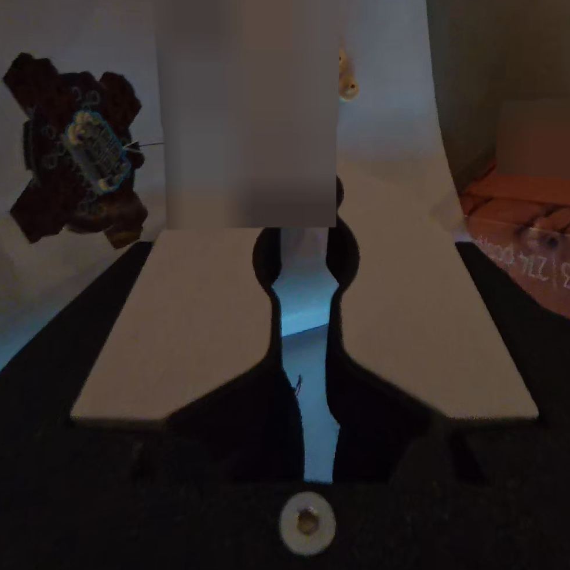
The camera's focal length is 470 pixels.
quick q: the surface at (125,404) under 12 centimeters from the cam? Yes
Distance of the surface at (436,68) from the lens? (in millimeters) Close to 151 millimeters.
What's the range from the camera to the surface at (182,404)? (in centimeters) It's 7.0 centimeters away.
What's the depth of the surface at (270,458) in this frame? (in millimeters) The depth is 169 millimeters.
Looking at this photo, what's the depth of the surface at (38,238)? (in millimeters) 132 millimeters.
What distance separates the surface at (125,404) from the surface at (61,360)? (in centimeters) Close to 1.4 centimeters.
